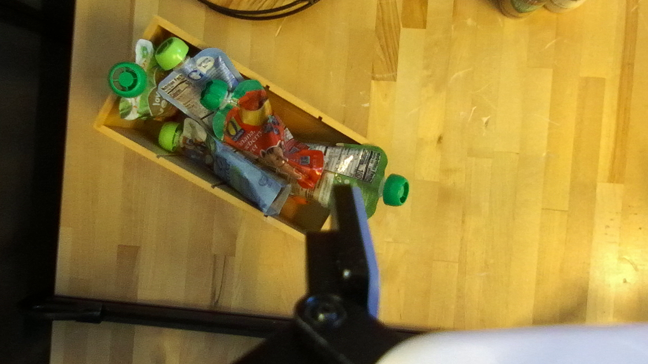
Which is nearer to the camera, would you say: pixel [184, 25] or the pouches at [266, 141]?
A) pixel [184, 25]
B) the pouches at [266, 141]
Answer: B
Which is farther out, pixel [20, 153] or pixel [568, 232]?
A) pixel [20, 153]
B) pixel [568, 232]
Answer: A
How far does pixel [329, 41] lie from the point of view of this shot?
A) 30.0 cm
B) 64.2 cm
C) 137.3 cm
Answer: B
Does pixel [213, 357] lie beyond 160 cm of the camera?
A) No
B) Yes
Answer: A
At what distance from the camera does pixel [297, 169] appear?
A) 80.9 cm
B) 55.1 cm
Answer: B
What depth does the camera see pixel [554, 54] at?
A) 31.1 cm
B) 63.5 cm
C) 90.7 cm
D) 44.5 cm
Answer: B
